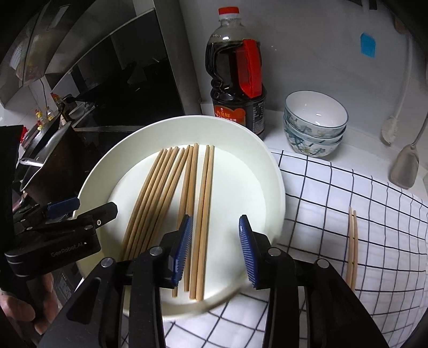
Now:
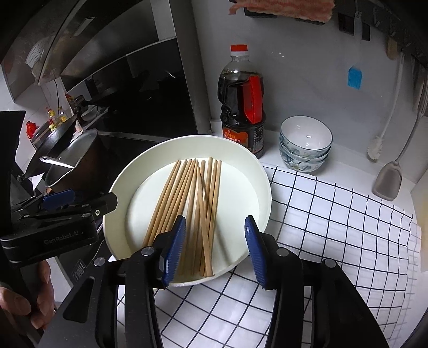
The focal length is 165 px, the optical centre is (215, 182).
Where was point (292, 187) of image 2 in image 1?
[304, 176]
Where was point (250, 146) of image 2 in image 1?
[249, 126]
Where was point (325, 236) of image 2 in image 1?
[346, 235]
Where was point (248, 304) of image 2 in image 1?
[255, 329]
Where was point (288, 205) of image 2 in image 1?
[300, 198]
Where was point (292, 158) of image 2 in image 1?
[302, 138]
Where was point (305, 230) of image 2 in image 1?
[323, 229]
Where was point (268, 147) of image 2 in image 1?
[269, 129]
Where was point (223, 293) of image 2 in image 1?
[223, 316]
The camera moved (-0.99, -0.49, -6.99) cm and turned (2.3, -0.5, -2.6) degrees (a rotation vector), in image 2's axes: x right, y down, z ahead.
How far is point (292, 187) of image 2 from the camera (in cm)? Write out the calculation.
In image 1: (304, 176)
Lens distortion: too large to triangulate
Depth by eye ≈ 30.9 cm
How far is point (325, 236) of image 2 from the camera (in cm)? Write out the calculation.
In image 1: (346, 235)
Lens distortion: too large to triangulate
Depth by eye ≈ 24.3 cm
